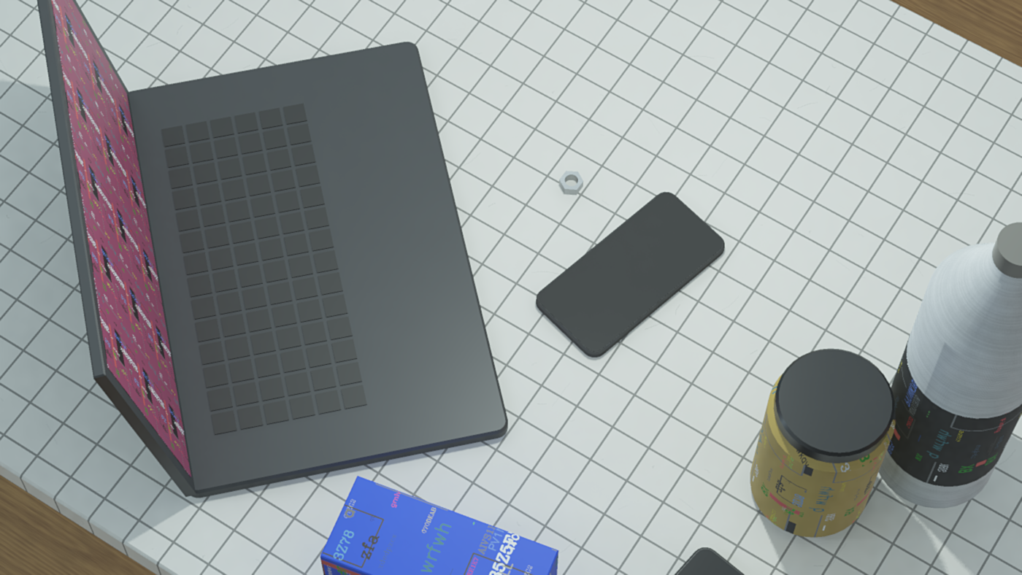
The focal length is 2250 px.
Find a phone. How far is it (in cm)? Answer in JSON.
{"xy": [630, 274], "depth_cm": 168.3}
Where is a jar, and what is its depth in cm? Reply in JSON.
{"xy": [822, 442], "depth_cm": 147.3}
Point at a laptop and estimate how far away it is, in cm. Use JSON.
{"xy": [271, 263], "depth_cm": 168.0}
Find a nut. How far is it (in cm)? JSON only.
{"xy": [571, 176], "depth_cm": 172.6}
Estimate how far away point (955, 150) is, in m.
1.744
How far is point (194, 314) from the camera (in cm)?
166.0
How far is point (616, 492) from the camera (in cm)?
161.0
